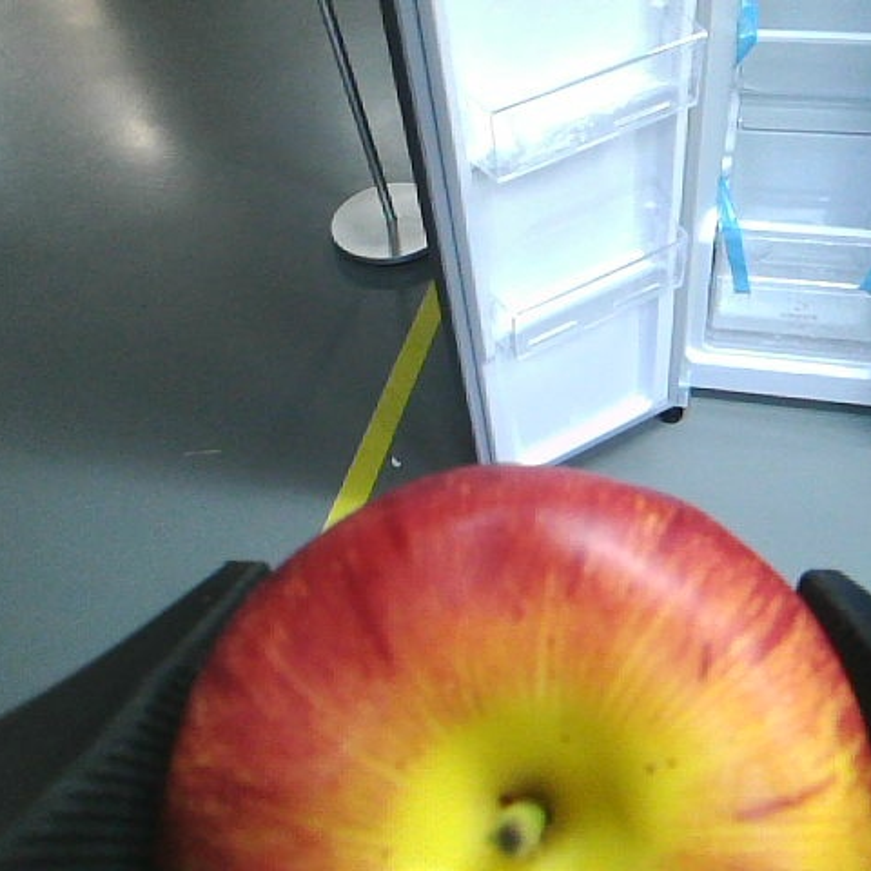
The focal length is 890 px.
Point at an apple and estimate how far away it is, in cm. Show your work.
Location: (530, 692)
Edges: (204, 668), (841, 668)
Apparent span = 841 - 204 = 637 px
Physical span ~ 6.3 cm
Distance = focal length * physical span / apparent span = 890 * 6.3 / 637 = 8.8 cm
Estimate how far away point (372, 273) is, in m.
1.922
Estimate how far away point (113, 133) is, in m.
2.395
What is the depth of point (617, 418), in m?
1.464
